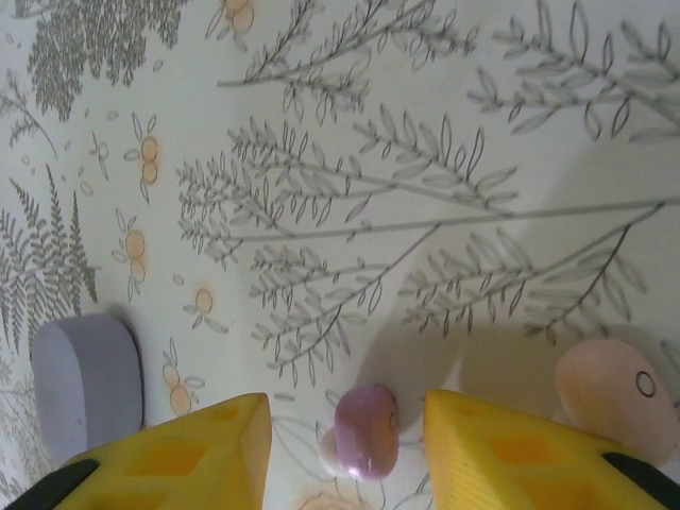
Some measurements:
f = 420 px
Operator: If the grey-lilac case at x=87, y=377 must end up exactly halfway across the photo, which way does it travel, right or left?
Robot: right
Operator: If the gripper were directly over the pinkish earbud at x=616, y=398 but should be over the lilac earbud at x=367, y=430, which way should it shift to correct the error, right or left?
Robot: left
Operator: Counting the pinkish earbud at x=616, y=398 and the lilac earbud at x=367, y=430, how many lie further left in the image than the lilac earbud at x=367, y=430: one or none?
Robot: none
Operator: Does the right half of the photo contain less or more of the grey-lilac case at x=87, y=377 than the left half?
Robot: less
